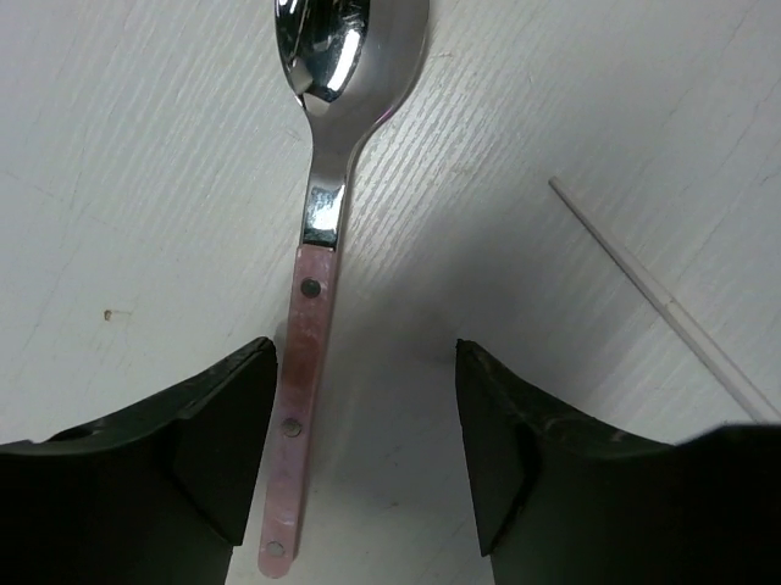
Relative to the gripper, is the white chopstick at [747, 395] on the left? no
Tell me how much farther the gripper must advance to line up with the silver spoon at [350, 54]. approximately 4.7 cm
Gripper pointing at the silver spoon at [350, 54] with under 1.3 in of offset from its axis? no
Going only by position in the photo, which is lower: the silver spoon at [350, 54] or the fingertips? the fingertips
